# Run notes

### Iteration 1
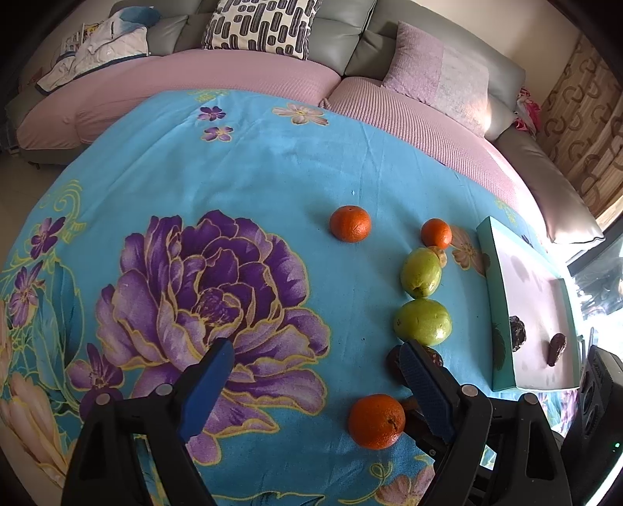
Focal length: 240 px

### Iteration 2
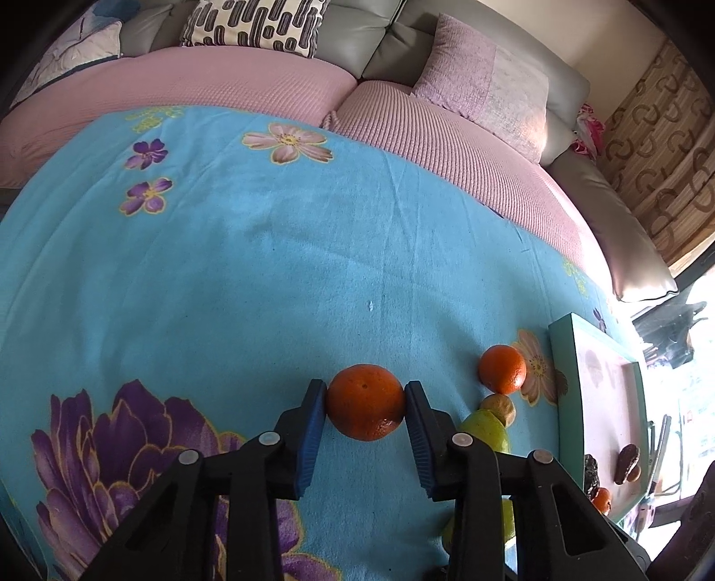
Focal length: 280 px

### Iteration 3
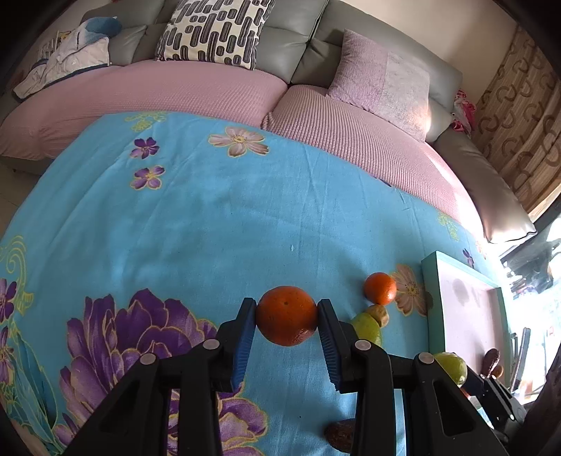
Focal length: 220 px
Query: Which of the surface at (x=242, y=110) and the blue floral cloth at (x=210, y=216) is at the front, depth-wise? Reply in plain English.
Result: The surface at (x=242, y=110) and the blue floral cloth at (x=210, y=216) differ in depth, and the closer of them is the blue floral cloth at (x=210, y=216).
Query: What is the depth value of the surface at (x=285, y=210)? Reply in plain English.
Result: The surface at (x=285, y=210) is at a depth of 237 millimeters.
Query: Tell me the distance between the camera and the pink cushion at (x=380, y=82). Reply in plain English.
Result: Measured from the camera, the pink cushion at (x=380, y=82) is 505 millimeters away.
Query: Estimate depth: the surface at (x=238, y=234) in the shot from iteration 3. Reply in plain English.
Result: Measured from the camera, the surface at (x=238, y=234) in the shot from iteration 3 is 204 millimeters away.
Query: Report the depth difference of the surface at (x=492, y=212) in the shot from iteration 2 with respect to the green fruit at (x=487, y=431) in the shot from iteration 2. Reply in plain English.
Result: Depth-wise, the surface at (x=492, y=212) in the shot from iteration 2 exceeds the green fruit at (x=487, y=431) in the shot from iteration 2 by 169 millimeters.
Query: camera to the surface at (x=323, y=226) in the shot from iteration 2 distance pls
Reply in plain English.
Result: The surface at (x=323, y=226) in the shot from iteration 2 appears at a camera distance of 184 millimeters.
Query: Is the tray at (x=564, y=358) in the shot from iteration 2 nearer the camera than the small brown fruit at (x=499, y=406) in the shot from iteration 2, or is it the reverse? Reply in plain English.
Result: Of the two, the tray at (x=564, y=358) in the shot from iteration 2 and the small brown fruit at (x=499, y=406) in the shot from iteration 2, the one nearest the camera is the small brown fruit.
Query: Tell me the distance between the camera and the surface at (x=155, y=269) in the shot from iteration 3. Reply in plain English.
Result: The estimated depth of the surface at (x=155, y=269) in the shot from iteration 3 from the camera is 159 millimeters.
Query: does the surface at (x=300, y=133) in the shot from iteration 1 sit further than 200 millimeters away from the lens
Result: yes
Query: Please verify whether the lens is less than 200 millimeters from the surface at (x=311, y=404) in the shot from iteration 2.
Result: yes
